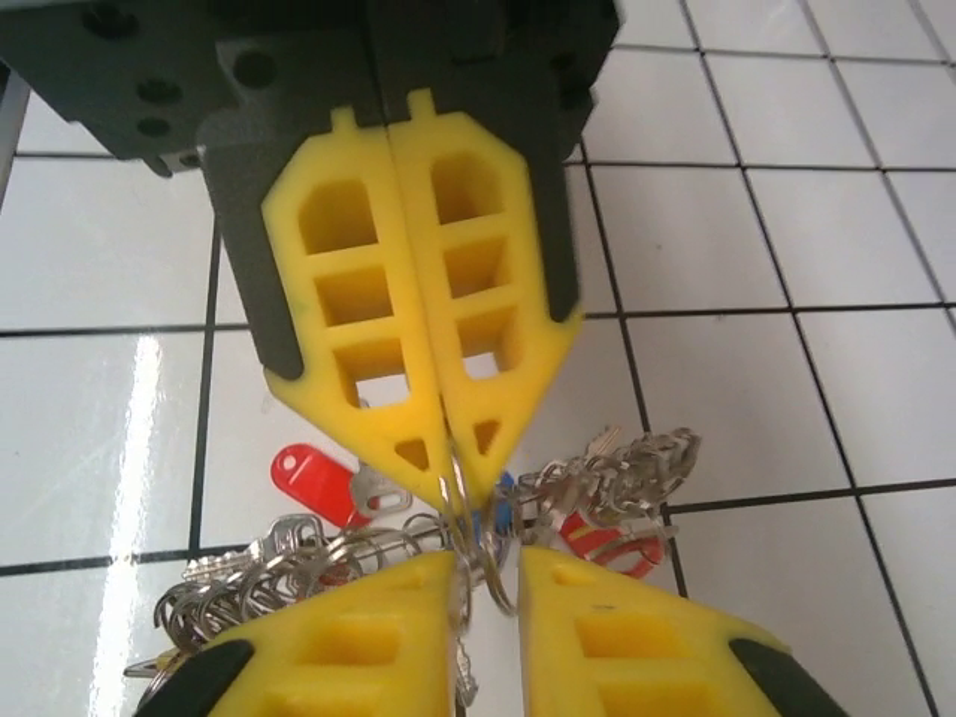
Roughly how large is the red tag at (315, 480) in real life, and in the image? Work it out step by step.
True span ≈ 4.0 cm
Edge pixels: (277, 454), (355, 507)
Apparent span = sqrt((355 - 277)^2 + (507 - 454)^2) = 94 px
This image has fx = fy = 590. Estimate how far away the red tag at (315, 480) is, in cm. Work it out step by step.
Depth = focal length * true span / apparent span = 590 * 4.0 / 94 = 25.1 cm
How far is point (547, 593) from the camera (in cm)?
7.4
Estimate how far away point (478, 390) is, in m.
0.094
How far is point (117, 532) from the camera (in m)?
0.230
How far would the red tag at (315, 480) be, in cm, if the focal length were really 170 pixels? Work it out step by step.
Depth = focal length * true span / apparent span = 170 * 4.0 / 94 = 7.2 cm
